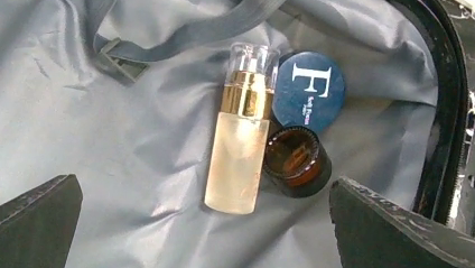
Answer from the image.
1. To line up with the bottle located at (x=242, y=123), should the gripper slide right or left?
A) left B) right
B
2. In the camera image, which side of the gripper is the blue lid on: left or right?
A) left B) right
B
